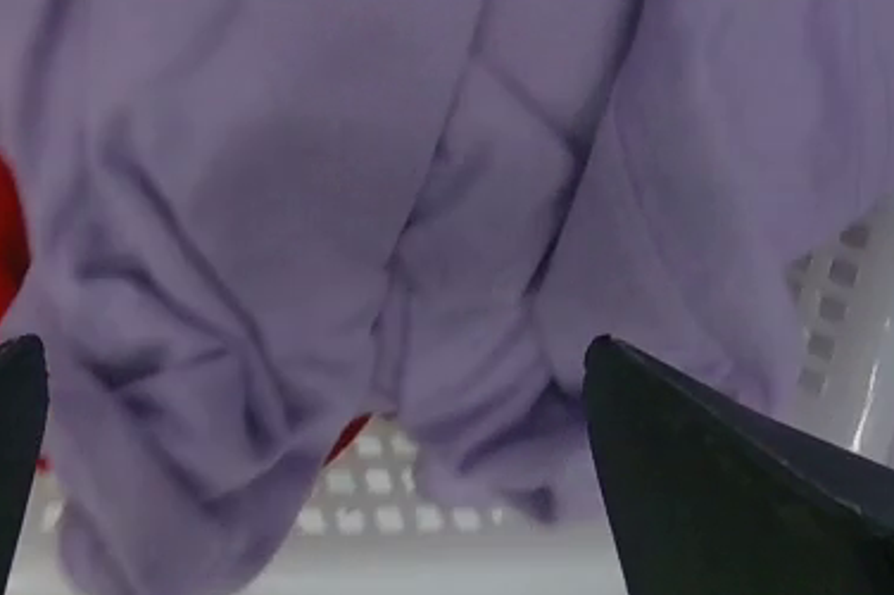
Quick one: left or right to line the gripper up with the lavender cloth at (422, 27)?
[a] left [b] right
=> b
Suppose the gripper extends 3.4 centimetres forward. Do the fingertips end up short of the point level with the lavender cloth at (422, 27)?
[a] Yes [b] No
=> a
